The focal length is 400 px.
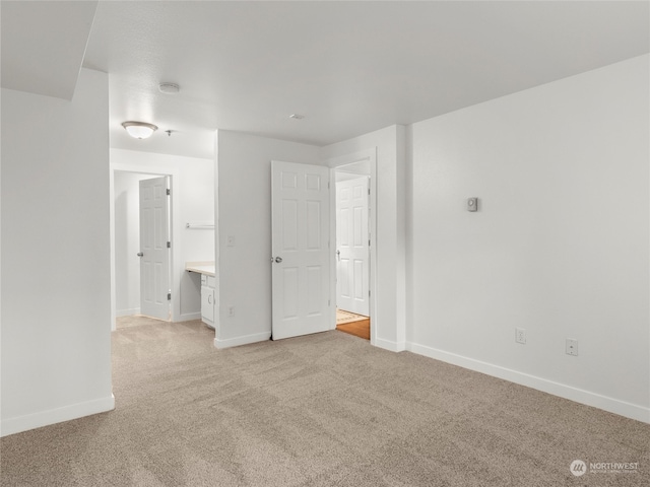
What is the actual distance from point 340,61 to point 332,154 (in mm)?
2340

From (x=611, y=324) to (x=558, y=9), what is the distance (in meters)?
2.03

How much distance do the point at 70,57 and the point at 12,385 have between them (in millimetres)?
1962

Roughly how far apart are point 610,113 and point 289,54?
219 cm

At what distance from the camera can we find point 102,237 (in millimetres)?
2760

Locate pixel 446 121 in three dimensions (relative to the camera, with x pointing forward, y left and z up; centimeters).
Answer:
(378, -115, 116)

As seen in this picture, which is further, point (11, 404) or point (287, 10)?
point (11, 404)

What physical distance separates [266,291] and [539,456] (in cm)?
312

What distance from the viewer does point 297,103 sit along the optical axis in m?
3.44

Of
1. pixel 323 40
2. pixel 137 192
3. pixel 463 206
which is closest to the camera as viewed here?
pixel 323 40

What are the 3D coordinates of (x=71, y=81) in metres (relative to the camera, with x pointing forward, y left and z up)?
(2.33, 1.48, 0.94)

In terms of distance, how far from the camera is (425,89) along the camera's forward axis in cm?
314

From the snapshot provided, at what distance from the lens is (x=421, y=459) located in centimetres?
216

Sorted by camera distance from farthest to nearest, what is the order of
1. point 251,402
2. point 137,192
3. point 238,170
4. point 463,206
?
point 137,192, point 238,170, point 463,206, point 251,402

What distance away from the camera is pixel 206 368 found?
3639 millimetres

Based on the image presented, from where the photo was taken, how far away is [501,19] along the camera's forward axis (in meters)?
2.12

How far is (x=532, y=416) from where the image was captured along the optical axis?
2.65 meters

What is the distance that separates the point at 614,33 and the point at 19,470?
4026 millimetres

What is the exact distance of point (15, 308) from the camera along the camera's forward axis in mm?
2469

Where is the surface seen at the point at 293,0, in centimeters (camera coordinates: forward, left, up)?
(192, 15, 117)

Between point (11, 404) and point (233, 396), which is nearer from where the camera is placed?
point (11, 404)

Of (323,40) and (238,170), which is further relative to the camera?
(238,170)

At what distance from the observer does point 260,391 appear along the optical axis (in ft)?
10.2
